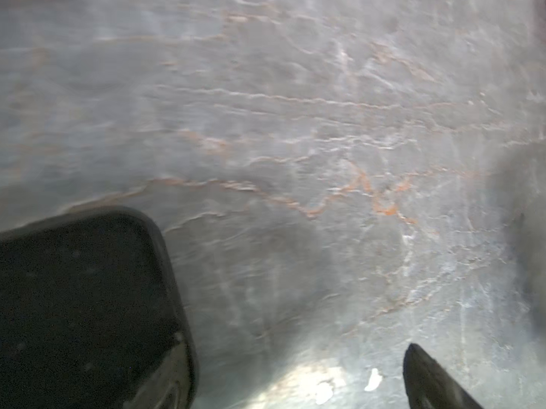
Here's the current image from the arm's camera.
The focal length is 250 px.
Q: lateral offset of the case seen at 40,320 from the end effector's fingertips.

7.7 centimetres left

